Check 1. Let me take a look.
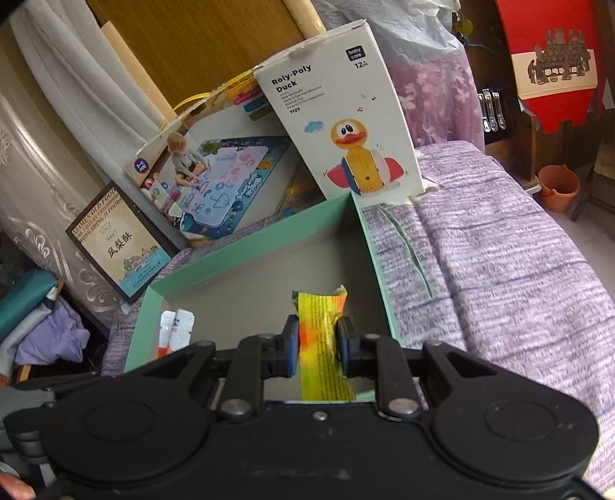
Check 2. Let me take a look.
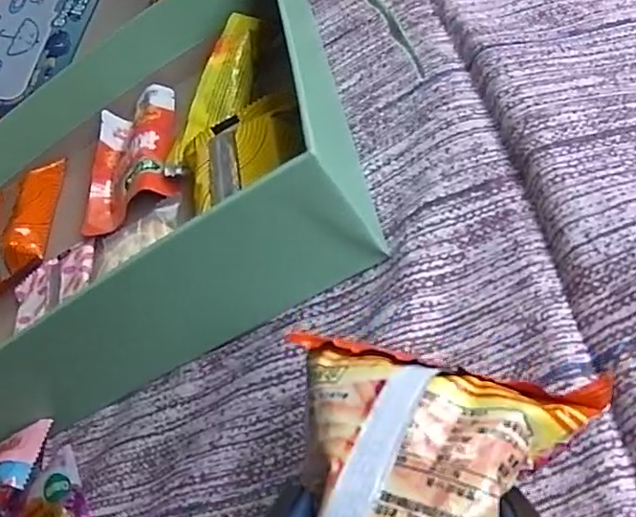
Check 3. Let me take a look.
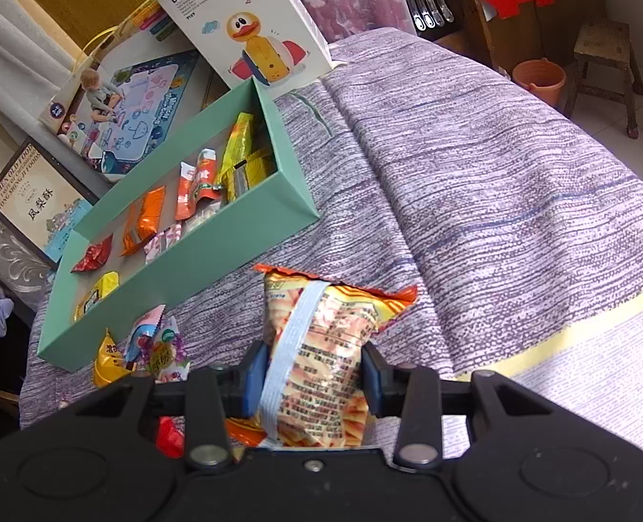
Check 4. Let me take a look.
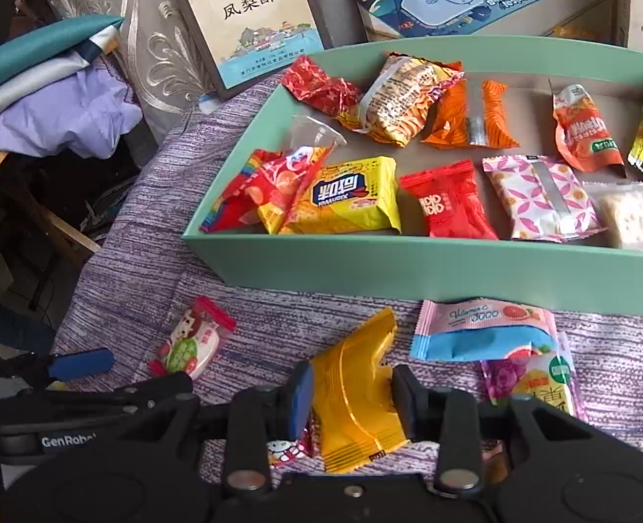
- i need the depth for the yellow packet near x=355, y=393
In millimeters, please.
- 127 millimeters
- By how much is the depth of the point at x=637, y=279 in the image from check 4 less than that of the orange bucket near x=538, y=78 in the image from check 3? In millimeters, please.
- 697 millimeters
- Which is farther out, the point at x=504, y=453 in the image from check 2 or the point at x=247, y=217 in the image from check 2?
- The point at x=247, y=217 in the image from check 2
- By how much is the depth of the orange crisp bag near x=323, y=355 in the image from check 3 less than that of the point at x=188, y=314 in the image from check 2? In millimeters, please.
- 142 millimeters
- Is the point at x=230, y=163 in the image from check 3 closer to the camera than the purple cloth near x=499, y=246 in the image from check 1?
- No
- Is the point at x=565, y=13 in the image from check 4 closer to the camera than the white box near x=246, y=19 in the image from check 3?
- Yes
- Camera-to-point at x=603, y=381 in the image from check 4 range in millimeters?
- 132 millimeters
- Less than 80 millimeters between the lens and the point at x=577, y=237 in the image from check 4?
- No
